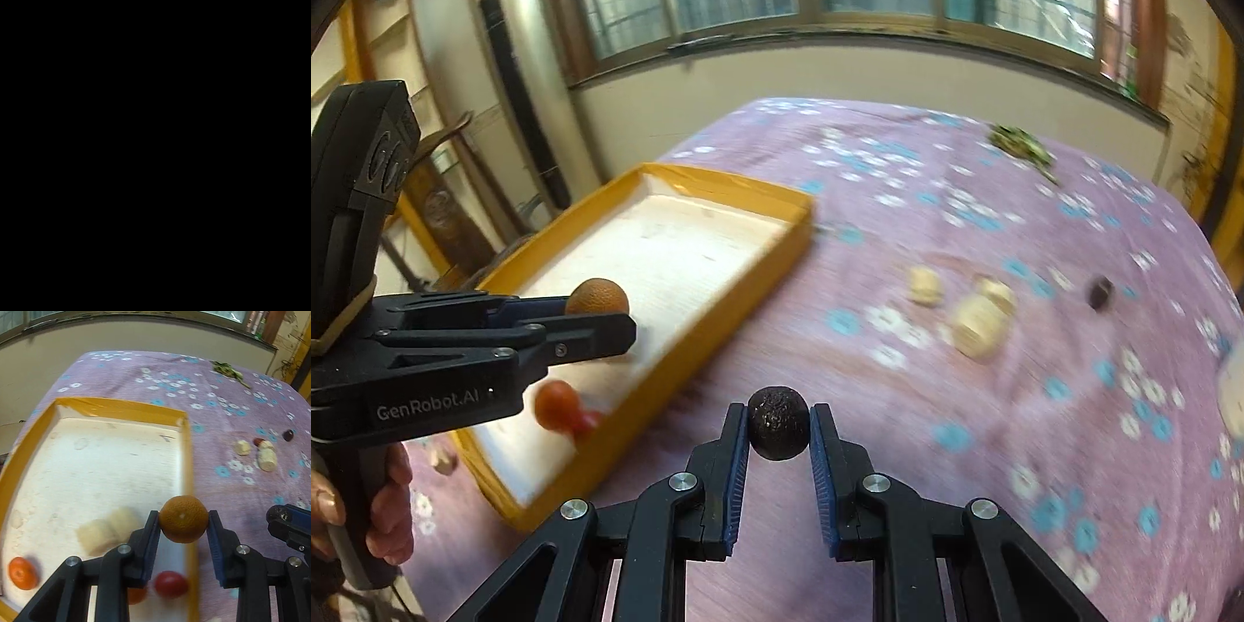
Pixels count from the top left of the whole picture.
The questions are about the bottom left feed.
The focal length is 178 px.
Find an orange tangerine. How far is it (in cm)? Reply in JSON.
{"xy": [184, 520], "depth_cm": 10.3}
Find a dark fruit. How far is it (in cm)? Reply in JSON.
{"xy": [288, 435], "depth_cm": 34.9}
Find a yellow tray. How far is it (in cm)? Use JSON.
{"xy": [188, 455], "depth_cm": 22.0}
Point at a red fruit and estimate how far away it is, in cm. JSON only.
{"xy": [171, 584], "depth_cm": 13.3}
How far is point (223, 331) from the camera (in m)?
0.952
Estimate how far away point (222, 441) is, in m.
0.299
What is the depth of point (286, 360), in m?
1.136
